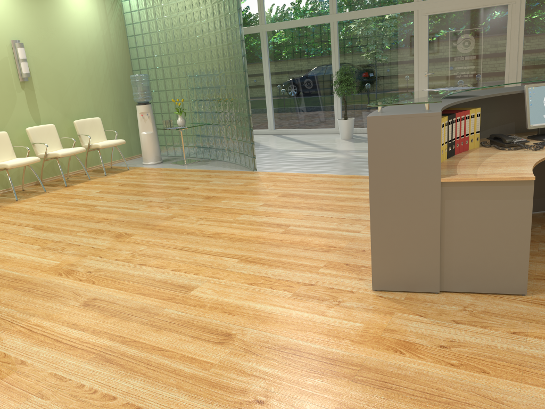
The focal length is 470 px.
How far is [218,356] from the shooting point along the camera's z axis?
2.40 m

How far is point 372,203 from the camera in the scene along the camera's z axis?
2.78 metres

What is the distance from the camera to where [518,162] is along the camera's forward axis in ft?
9.34

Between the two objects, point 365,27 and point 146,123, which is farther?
point 365,27

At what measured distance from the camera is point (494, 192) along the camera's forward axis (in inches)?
102

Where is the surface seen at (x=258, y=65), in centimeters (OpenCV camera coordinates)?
(-31, -306, 1043)

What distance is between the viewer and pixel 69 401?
2.15 m

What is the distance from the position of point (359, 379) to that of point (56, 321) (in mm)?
1895

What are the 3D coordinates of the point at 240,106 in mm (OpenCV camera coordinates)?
(-462, -1426, 6890)

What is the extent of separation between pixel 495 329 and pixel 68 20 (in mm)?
7706

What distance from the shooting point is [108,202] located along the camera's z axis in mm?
5791

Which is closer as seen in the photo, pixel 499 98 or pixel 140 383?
pixel 140 383

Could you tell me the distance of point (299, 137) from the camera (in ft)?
32.2

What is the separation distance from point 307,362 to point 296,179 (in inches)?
157

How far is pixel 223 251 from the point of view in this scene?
3.83 metres

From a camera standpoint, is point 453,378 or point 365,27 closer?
point 453,378

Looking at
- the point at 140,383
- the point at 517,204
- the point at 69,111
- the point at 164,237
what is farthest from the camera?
the point at 69,111

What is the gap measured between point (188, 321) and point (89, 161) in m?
6.14

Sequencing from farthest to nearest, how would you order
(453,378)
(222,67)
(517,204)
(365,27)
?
1. (365,27)
2. (222,67)
3. (517,204)
4. (453,378)

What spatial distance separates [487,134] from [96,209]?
4.20 m

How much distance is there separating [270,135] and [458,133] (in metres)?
7.60

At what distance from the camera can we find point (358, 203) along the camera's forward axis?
4822 millimetres

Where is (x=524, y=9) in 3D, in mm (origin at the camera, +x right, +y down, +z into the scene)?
(4086, -3163, 7653)
